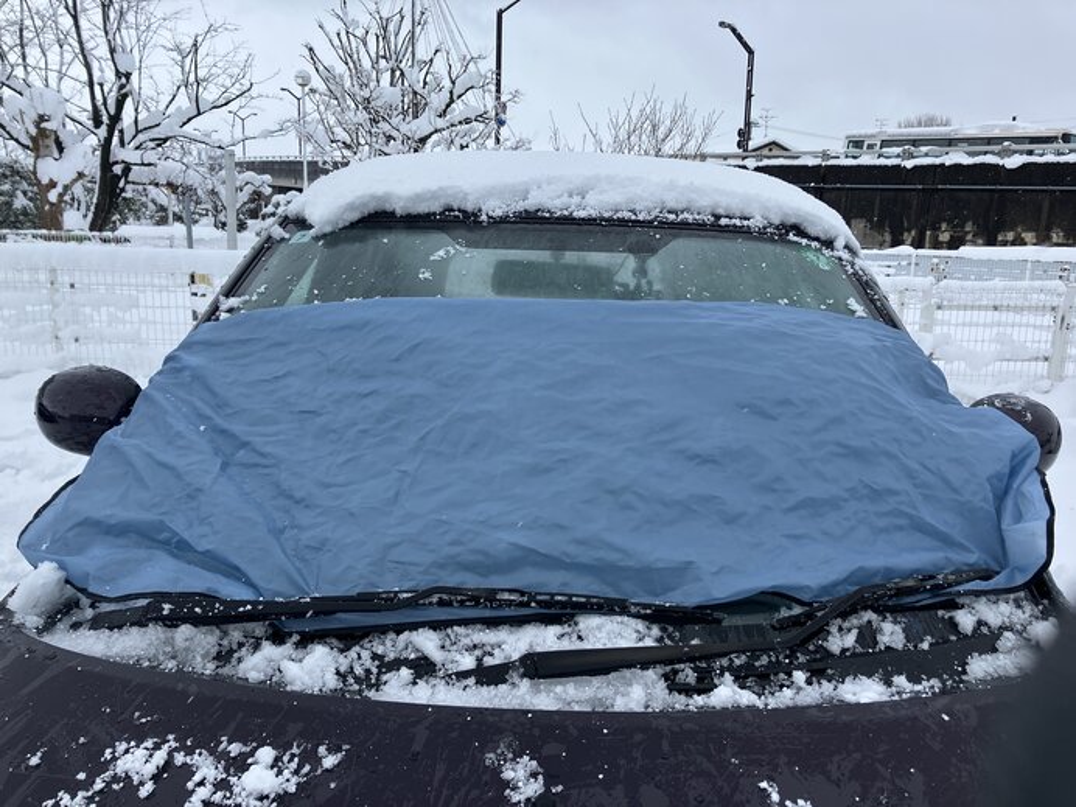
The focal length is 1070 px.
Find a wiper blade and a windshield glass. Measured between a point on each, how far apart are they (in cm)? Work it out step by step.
Wiper blade: at (381, 605), depth ≈ 131.6 cm
Windshield glass: at (548, 263), depth ≈ 195.5 cm
Gap across the image ≈ 54.6 cm
Depth gap = 195.5 - 131.6 = 63.9 cm
Straight-line distance = √(gap across the image² + depth gap²) = √(54.6² + 63.9²) = 84.0 cm
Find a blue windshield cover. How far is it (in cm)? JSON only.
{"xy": [549, 454], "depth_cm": 148.7}
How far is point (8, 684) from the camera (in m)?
1.25
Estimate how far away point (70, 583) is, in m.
1.41
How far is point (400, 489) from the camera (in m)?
1.47
